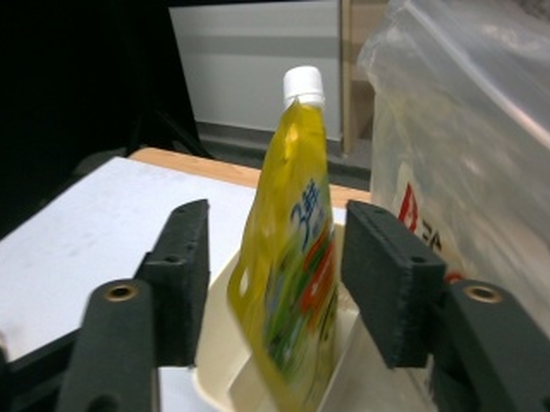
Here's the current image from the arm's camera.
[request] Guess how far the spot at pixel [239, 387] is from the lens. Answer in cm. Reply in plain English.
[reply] Looks like 23.3 centimeters.
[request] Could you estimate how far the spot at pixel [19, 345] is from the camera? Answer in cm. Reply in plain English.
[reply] Roughly 33.0 centimeters from the viewpoint.
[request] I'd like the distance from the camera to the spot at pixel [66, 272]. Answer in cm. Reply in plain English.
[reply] Somewhere near 39.7 centimeters.
